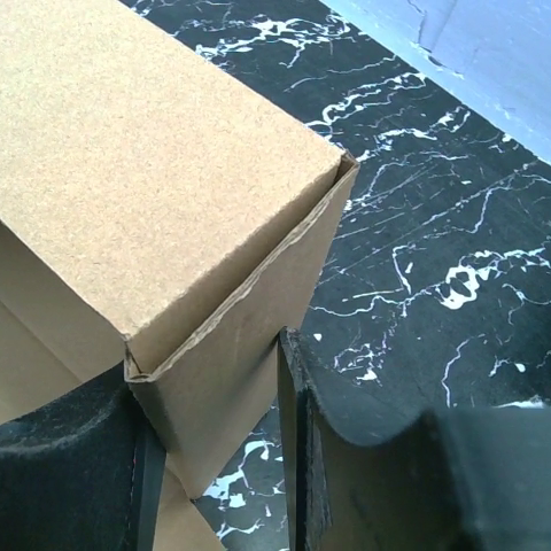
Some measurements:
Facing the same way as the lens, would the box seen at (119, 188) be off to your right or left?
left

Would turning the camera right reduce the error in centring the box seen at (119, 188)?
no

